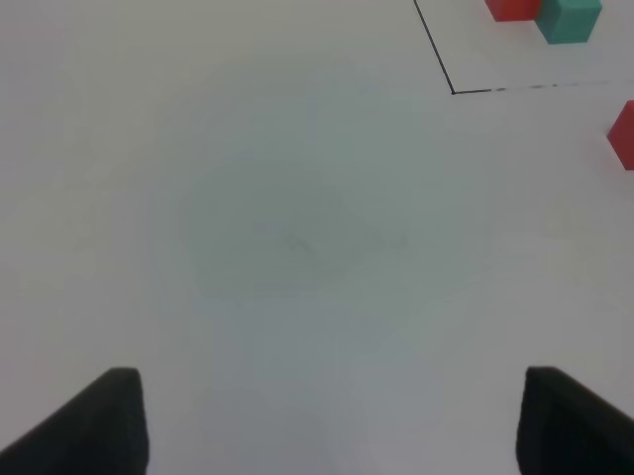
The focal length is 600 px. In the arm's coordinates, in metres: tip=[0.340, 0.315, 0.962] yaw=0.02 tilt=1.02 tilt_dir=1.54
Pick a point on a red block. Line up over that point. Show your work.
Red block: pixel (619, 143)
Going straight down, the gripper lands: below the picture
Error right in the picture ≈ 0.248 m
Error up in the picture ≈ 0.287 m
Picture right, in the arm's axes = (cos(yaw), sin(yaw)) = (cos(0.02), sin(0.02)) = (1.000, 0.020)
Picture up, in the arm's axes = (-sin(yaw), cos(yaw)) = (-0.020, 1.000)
Move = error right * picture right + error up * picture up = 0.248 * (1.000, 0.020) + 0.287 * (-0.020, 1.000) = (0.242, 0.292) m
Target = tip + move = (0.340, 0.315) + (0.242, 0.292) = (0.582, 0.607) m
Length of the move = sqrt(0.242^2 + 0.292^2) = 0.379 m
Lined up before moving (within 0.02 m)? 0.379 >= 0.02, so no
